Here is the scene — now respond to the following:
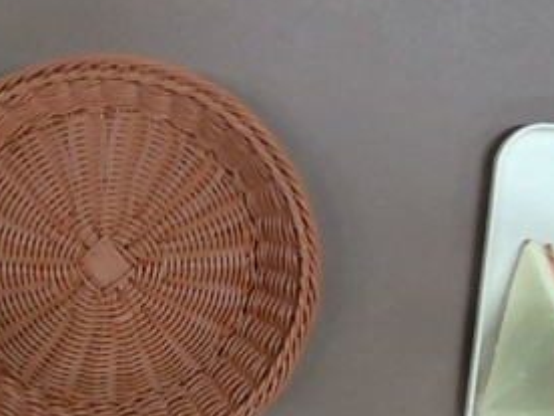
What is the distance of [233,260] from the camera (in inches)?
22.62

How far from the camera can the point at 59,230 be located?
1.795 feet

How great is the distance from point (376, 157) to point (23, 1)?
28.2 centimetres

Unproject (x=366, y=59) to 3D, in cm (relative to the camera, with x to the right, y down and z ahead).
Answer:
(6.4, -10.9, 58.2)

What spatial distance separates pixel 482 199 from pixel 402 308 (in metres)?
0.103

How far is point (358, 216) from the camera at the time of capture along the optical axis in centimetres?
60.3

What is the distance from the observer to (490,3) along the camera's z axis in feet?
1.946

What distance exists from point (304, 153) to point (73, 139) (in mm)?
170

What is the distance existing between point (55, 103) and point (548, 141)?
37.0 cm

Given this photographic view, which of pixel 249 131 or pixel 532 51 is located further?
pixel 532 51

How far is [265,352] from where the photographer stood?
1.842 feet

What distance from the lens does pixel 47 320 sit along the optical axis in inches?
21.82

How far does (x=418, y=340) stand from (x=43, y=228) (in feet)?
0.994

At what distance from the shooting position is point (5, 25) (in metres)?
0.523

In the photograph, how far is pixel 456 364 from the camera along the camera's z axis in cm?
64.3

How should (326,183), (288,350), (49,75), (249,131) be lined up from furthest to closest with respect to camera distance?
(326,183) > (288,350) > (249,131) > (49,75)

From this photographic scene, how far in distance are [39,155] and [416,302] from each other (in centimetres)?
30.9

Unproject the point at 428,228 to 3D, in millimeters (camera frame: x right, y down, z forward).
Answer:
(113, 15, 617)

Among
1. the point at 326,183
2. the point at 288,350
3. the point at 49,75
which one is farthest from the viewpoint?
the point at 326,183

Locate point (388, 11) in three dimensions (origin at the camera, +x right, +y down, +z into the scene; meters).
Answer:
(0.080, -0.144, 0.579)

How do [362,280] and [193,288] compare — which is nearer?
[193,288]

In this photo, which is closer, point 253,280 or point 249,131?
point 249,131

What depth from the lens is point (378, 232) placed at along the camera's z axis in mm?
609
